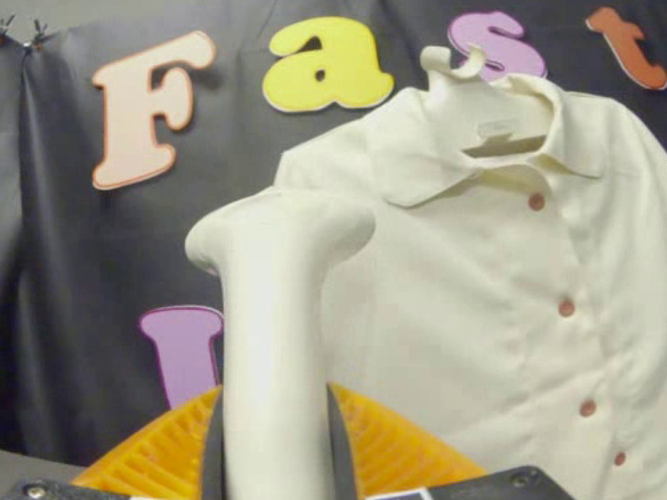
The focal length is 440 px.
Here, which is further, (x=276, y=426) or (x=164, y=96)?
(x=164, y=96)

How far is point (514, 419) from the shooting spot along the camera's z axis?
0.280 m

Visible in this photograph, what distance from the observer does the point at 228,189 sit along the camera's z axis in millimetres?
671

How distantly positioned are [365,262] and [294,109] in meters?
0.483

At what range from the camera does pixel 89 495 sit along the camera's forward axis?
63 mm

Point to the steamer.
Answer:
(270, 373)

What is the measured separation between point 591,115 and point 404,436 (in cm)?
42.9

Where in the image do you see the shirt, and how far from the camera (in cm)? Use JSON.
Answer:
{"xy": [550, 293], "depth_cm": 31.0}

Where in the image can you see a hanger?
(470,87)

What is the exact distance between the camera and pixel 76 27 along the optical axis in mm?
780

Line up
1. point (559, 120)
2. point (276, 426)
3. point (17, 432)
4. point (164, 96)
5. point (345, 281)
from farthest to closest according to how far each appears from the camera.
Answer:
1. point (164, 96)
2. point (17, 432)
3. point (559, 120)
4. point (345, 281)
5. point (276, 426)

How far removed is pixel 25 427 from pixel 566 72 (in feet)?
4.118

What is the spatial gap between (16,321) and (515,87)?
804 millimetres

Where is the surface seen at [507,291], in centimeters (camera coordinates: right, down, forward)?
(13.2, 3.9, 31.2)

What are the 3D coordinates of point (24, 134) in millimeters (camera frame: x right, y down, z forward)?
(-611, -250, 681)

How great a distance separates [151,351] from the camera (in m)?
0.637

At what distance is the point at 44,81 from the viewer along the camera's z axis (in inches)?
28.69

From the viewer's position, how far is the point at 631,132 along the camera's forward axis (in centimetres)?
37.4

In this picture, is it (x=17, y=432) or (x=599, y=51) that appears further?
(x=599, y=51)

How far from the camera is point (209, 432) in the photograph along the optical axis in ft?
0.359
